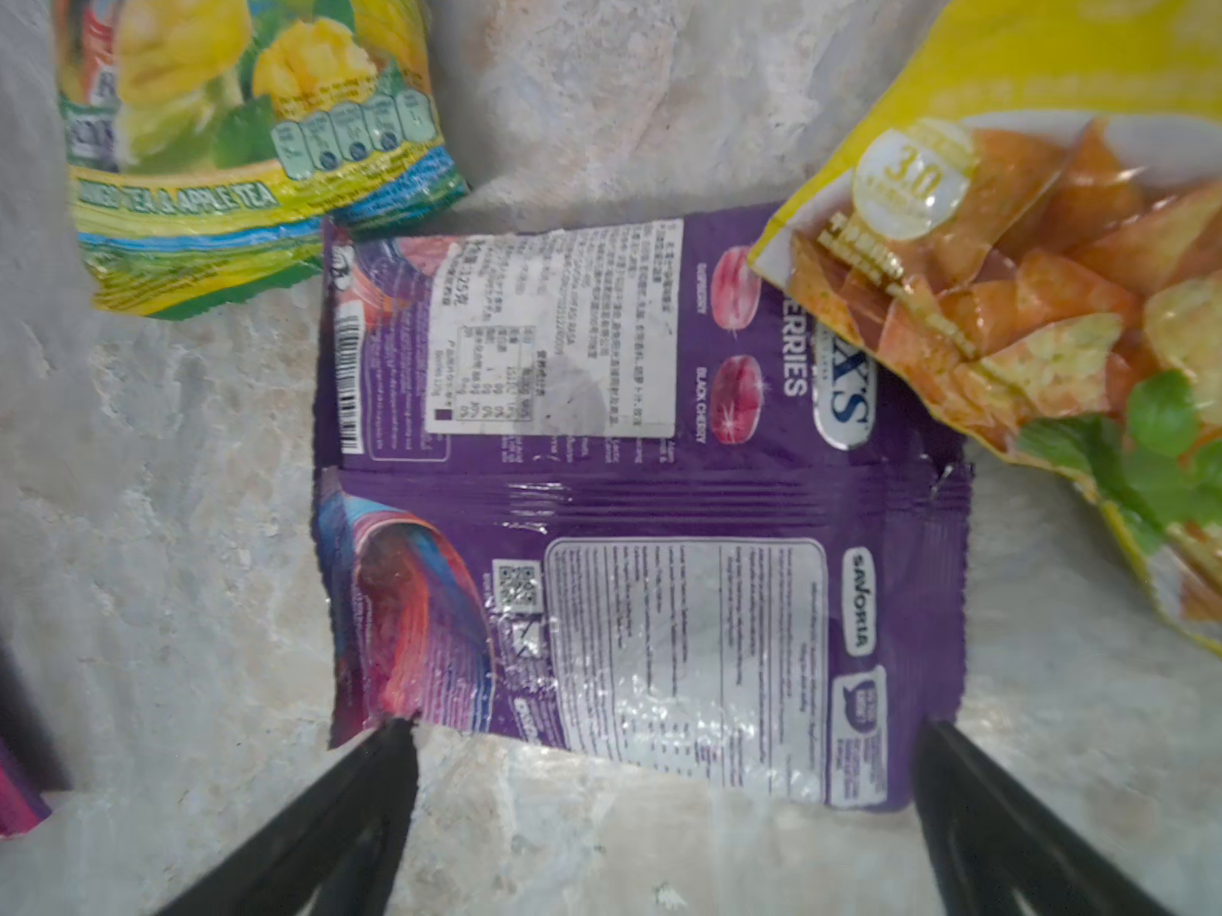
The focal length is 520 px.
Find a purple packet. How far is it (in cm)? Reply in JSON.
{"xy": [714, 628], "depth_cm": 11.5}
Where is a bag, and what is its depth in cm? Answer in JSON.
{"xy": [1120, 223], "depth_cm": 9.2}
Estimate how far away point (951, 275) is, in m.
0.10
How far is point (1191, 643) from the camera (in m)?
0.11
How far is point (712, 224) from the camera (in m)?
0.12
